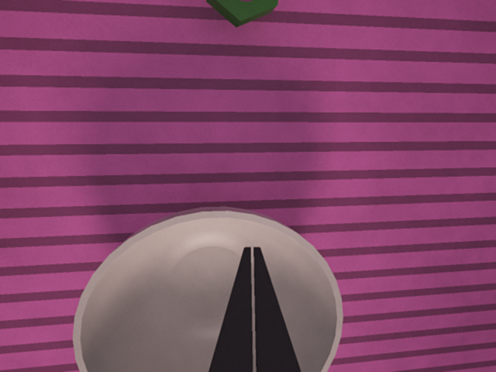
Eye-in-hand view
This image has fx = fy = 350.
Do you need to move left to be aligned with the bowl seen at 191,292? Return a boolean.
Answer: True
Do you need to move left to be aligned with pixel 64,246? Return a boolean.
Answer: True
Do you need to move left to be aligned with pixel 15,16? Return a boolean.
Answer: True
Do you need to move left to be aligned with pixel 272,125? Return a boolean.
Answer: False
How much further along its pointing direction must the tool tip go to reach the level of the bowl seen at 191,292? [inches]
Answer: 1.1 inches more.
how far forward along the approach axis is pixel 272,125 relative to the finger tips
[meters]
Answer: 0.082 meters more.
